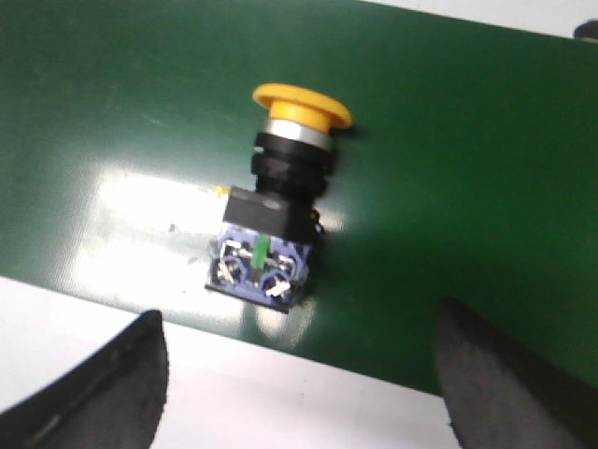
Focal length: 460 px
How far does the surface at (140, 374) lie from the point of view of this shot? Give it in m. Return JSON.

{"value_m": 0.096}

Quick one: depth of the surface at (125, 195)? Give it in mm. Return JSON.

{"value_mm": 194}

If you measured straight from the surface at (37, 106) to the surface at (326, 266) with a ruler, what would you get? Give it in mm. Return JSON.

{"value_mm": 142}

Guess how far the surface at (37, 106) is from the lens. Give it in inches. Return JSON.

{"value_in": 7.8}

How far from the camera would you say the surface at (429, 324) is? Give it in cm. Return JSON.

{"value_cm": 18.1}

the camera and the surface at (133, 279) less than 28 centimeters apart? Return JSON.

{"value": true}

